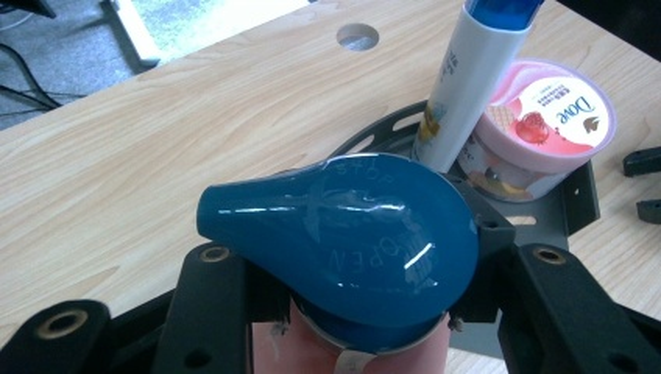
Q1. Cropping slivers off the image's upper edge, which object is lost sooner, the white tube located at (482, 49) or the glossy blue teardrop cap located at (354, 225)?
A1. the white tube

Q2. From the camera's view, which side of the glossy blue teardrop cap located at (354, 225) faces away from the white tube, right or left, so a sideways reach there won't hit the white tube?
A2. left

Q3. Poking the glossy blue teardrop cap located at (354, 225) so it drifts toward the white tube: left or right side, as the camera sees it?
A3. left

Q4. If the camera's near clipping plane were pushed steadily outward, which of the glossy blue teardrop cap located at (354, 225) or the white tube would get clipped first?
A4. the glossy blue teardrop cap

